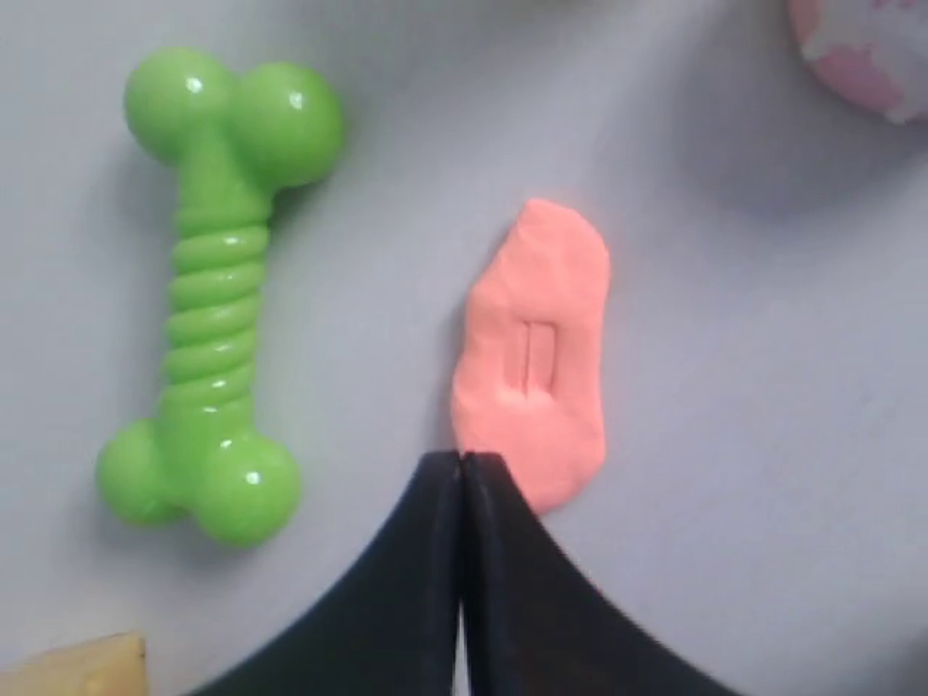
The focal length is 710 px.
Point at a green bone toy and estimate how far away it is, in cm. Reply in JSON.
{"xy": [250, 137], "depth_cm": 17.9}
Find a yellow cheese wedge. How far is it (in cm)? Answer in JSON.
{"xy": [108, 666], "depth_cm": 21.6}
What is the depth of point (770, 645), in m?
0.197
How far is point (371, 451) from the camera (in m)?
0.213
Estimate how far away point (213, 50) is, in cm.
21.1
